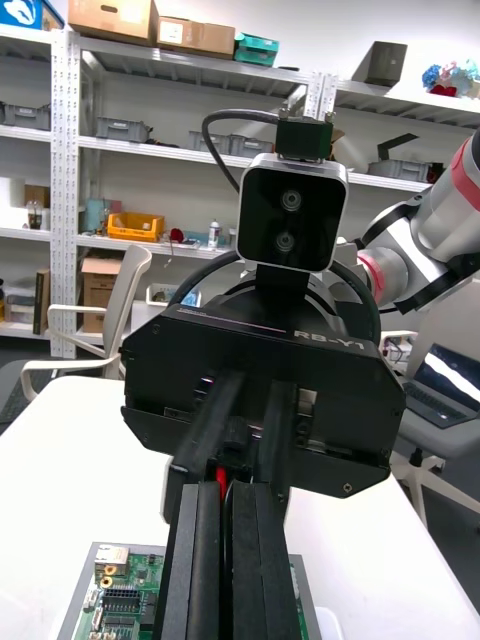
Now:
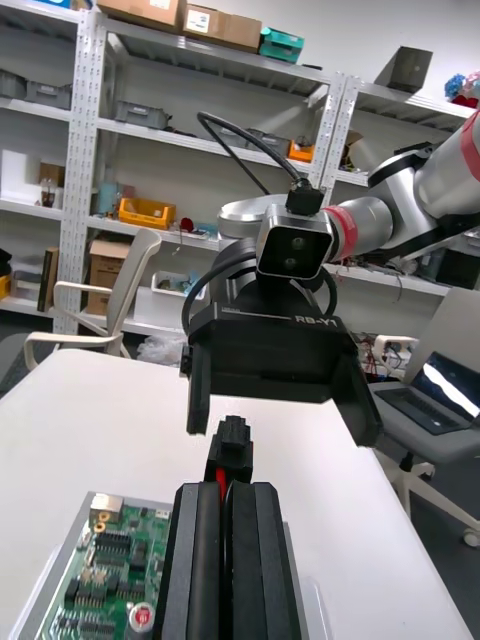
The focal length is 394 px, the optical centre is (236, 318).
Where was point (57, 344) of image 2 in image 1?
[54, 371]
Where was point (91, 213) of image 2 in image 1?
[79, 231]
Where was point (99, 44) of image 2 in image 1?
[74, 62]
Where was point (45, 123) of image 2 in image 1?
[26, 145]
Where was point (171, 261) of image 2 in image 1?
[164, 273]
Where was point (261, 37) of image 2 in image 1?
[236, 43]
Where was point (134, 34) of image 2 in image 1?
[108, 50]
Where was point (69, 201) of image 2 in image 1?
[56, 221]
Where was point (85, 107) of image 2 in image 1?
[65, 126]
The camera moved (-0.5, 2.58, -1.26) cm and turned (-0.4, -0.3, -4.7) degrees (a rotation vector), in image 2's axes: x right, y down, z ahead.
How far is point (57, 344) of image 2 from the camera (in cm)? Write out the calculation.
In image 1: (54, 371)
Lens distortion: small
Without the rotation = (54, 371) rotated by (0.4, 0.3, 4.7) degrees = (53, 353)
Shift in y = 353 − 344 = 9 px, too small to triangulate
Estimated depth ≈ 112.8 cm
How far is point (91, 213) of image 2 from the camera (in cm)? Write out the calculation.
In image 1: (79, 231)
Lens distortion: small
Without the rotation = (79, 231) rotated by (0.4, 0.3, 4.7) degrees = (89, 216)
Shift in y = 216 − 213 = 3 px, too small to triangulate
Estimated depth ≈ 252.8 cm
